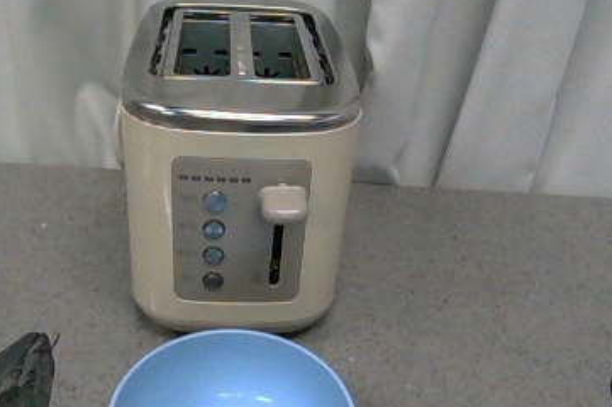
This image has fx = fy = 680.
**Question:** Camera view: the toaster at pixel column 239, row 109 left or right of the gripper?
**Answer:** left

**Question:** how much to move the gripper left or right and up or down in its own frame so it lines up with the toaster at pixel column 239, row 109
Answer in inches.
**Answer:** left by 0.9, down by 2.6

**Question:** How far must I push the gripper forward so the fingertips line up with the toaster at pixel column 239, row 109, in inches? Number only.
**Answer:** 11.7

